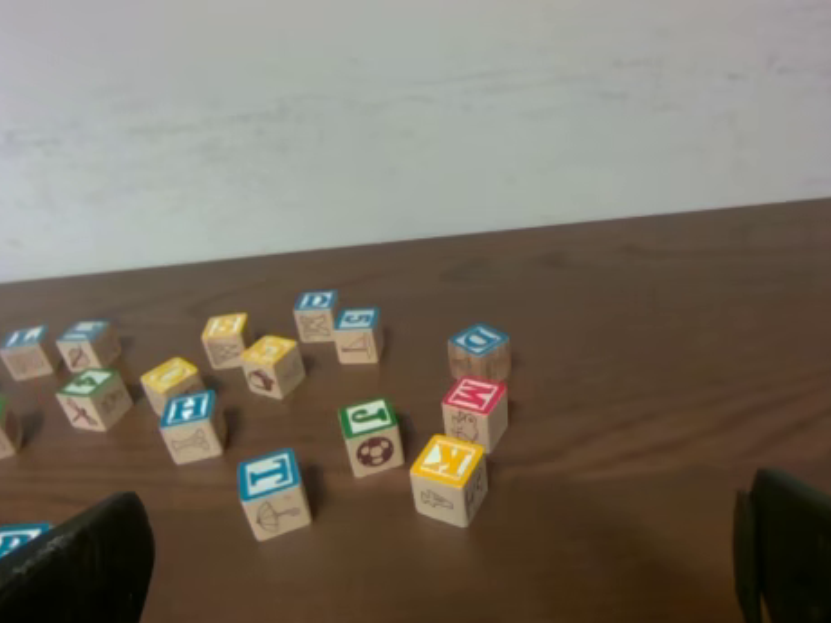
The small pale wooden cube at x=271, y=360, left or right of the fingertips, and how much?
4.4 inches to the left
In a straight line, how far is the block at x=448, y=470 from the fingertips?
8.0 inches
After going 5 inches forward, am I still short of the small pale wooden cube at x=271, y=360? Answer yes or no.
yes
